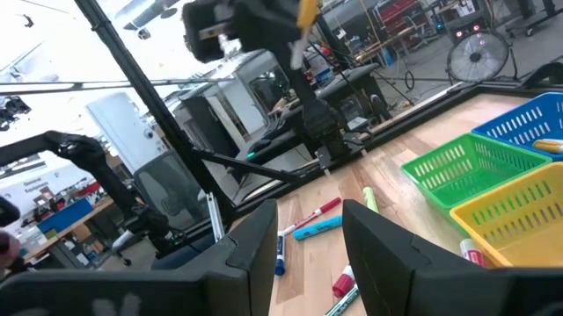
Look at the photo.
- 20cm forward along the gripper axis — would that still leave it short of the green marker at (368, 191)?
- Yes
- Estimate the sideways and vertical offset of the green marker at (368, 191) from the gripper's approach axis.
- 14.2cm right, 17.8cm down
